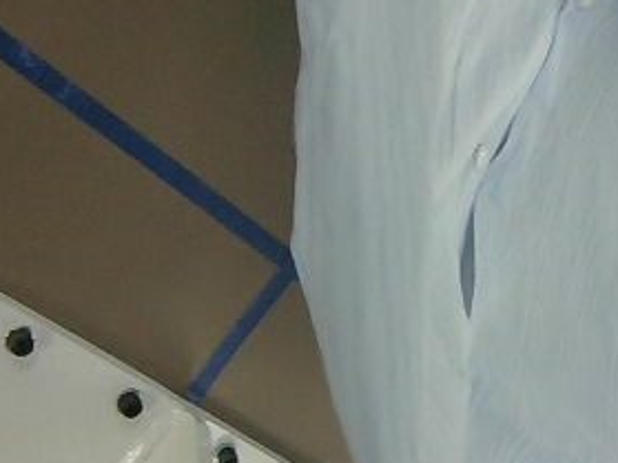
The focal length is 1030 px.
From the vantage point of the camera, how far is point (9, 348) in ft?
1.382

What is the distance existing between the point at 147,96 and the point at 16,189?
6.4 centimetres

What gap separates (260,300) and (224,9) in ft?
0.440

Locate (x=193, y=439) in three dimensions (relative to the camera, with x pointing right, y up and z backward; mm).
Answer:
(-49, -90, -454)

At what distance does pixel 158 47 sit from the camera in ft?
1.383

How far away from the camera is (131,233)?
442 mm

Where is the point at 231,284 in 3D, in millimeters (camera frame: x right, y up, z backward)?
(-35, -24, -469)

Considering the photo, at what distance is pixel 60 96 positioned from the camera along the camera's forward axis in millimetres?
409

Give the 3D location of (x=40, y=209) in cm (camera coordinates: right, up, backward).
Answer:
(-10.8, 0.9, -42.1)

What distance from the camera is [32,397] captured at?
0.430 m

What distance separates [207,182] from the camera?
450 millimetres

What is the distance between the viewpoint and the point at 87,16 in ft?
1.329

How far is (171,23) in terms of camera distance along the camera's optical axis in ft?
1.380

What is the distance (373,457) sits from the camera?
204 millimetres
